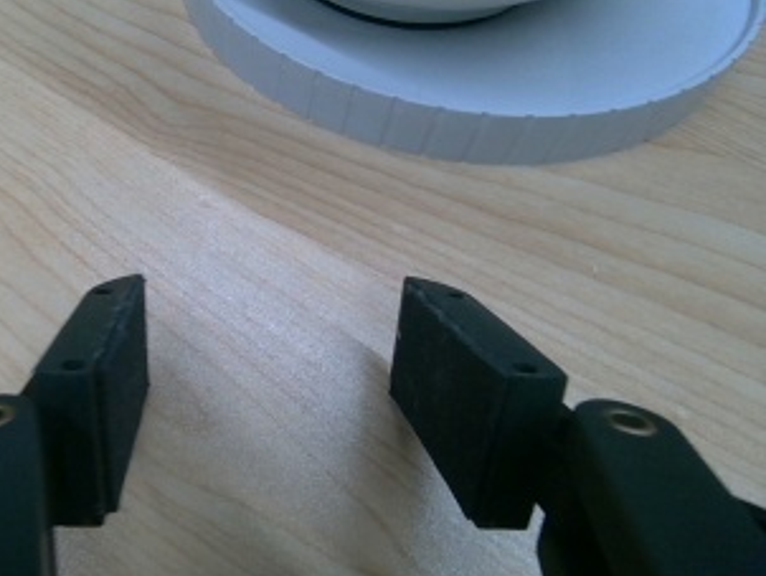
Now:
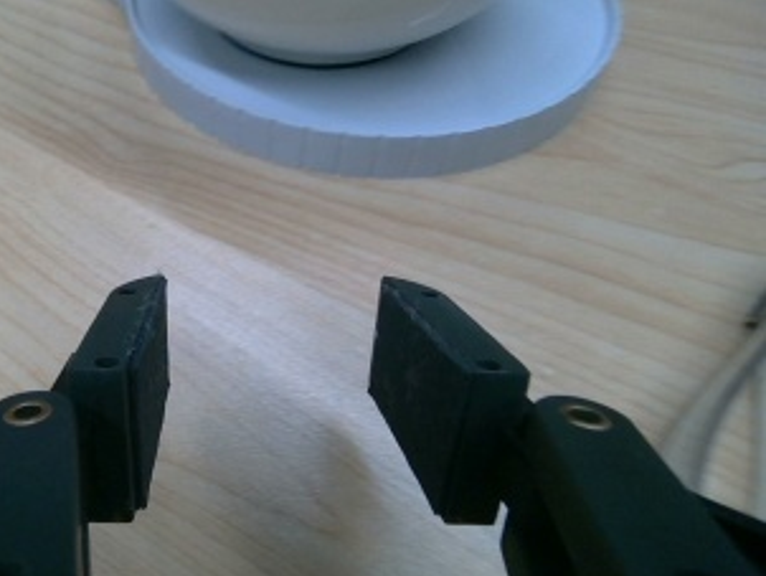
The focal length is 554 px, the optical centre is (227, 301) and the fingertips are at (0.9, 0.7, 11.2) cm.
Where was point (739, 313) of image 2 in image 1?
out of view
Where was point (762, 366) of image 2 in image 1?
out of view
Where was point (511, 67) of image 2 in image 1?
[635, 40]
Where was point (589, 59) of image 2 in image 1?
[731, 38]
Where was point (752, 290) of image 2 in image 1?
out of view
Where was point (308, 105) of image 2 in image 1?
[397, 71]
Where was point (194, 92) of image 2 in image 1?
[261, 48]
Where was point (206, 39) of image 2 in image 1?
out of view
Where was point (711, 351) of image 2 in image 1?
out of view
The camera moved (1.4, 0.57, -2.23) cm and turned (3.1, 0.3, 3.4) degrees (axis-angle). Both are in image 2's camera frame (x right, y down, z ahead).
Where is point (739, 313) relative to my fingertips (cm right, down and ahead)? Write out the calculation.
Match in image 1: out of view, so can't triangulate
Depth by eye ≈ 13.4 cm
Right of the camera = (x − centre x) × depth / focal length = (739 − 227) × 13.4 / 554 = 12.4 cm
Down from the camera = (y − centre y) × depth / focal length = (313 − 301) × 13.4 / 554 = 0.3 cm
From the fingertips = (right, down, depth) − fingertips = (12.4, 0.3, 13.4) − (0.9, 0.7, 11.2) = (11.5, -0.4, 2.2) cm
Between the fingers? no
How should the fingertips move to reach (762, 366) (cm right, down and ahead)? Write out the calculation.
Match in image 1: out of view, so can't triangulate
Depth by eye ≈ 12.6 cm
Right of the camera = (x − centre x) × depth / focal length = (762 − 227) × 12.6 / 554 = 12.2 cm
Down from the camera = (y − centre y) × depth / focal length = (366 − 301) × 12.6 / 554 = 1.5 cm
From the fingertips = (right, down, depth) − fingertips = (12.2, 1.5, 12.6) − (0.9, 0.7, 11.2) = (11.3, 0.8, 1.4) cm
Between the fingers? no
